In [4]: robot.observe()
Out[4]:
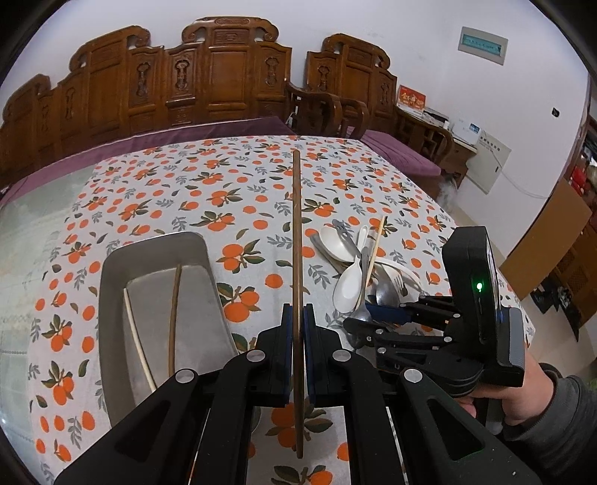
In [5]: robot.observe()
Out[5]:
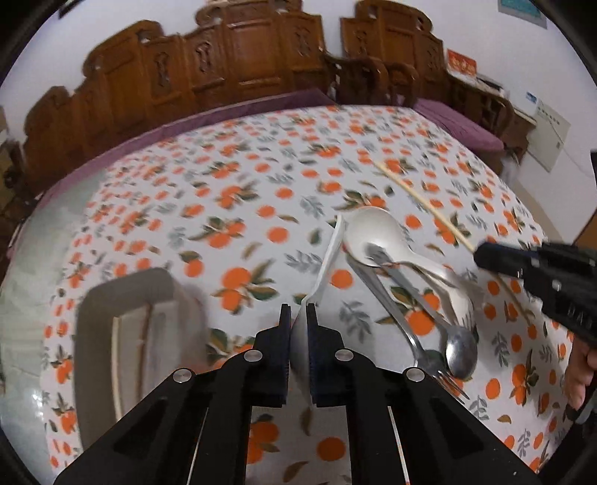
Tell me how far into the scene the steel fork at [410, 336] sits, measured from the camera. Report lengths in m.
0.170
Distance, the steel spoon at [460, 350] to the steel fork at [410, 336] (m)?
0.050
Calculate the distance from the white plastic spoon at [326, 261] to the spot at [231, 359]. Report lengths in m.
0.148
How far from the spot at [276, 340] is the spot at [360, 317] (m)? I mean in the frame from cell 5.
0.112
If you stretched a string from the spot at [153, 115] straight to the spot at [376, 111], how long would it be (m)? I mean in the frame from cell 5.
1.058
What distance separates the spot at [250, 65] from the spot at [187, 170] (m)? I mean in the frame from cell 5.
0.895
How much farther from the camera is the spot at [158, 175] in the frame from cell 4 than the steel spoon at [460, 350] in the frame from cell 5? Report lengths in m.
0.248
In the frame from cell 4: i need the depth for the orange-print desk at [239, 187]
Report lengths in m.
0.399
